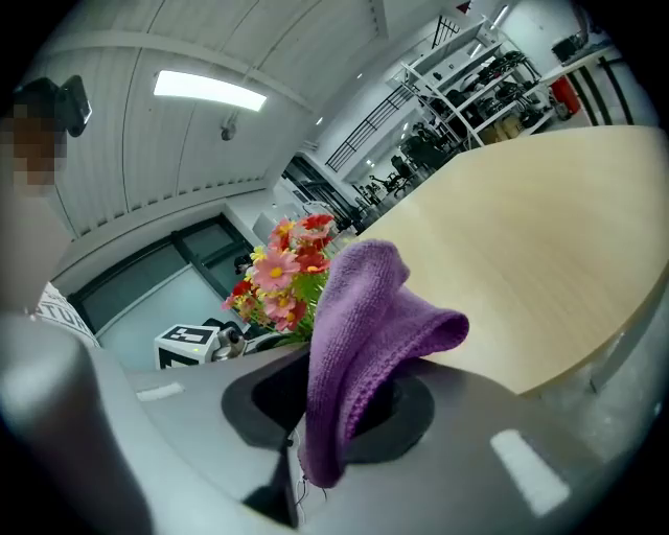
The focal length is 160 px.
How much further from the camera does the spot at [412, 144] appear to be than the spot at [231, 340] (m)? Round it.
1.4 meters

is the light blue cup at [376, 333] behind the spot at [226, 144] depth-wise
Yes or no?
There isn't a light blue cup in this view.

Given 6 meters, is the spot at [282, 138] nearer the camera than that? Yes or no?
yes

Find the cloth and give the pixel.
[366, 312]

